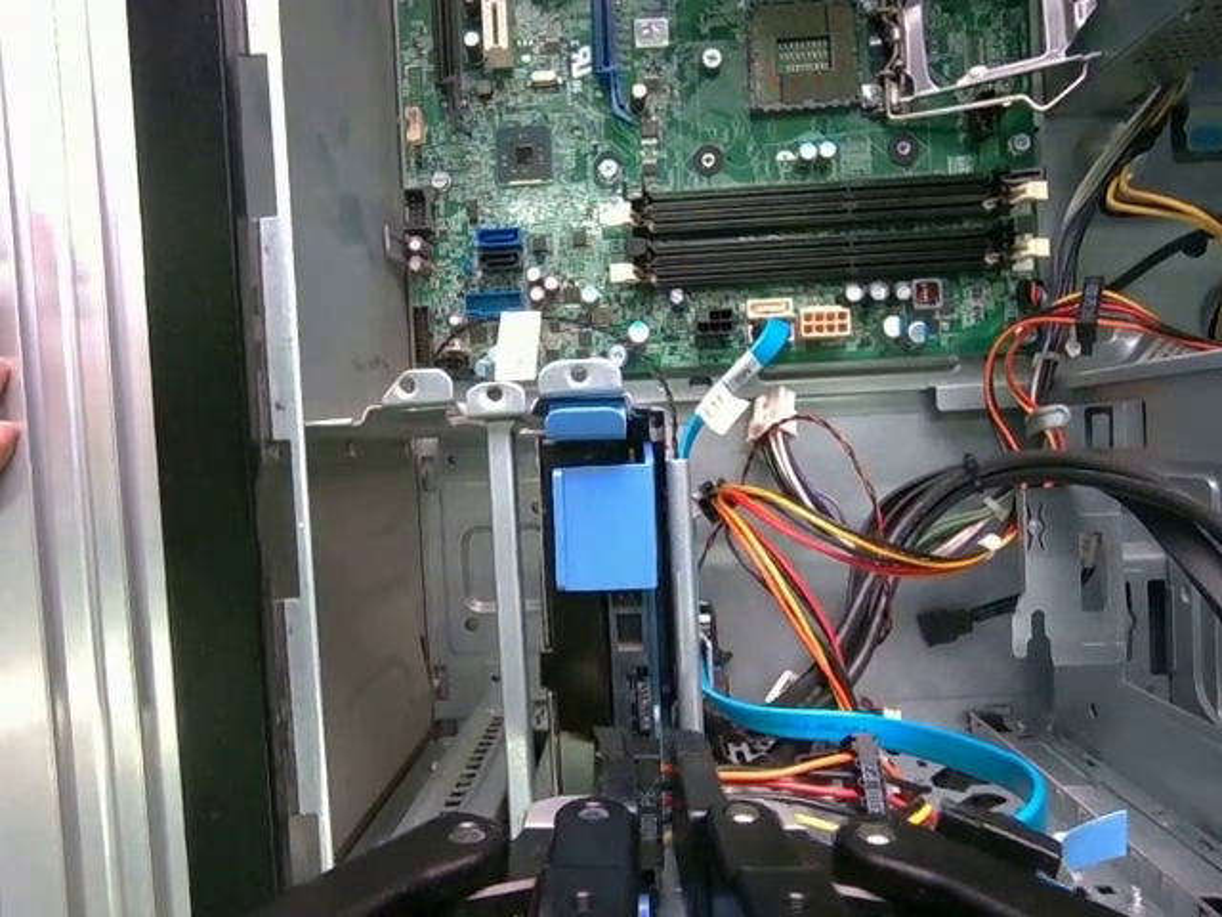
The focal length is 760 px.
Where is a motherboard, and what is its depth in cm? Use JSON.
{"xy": [663, 176], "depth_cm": 29.4}
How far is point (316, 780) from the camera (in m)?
0.153
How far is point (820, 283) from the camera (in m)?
0.291
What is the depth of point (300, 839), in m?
0.152
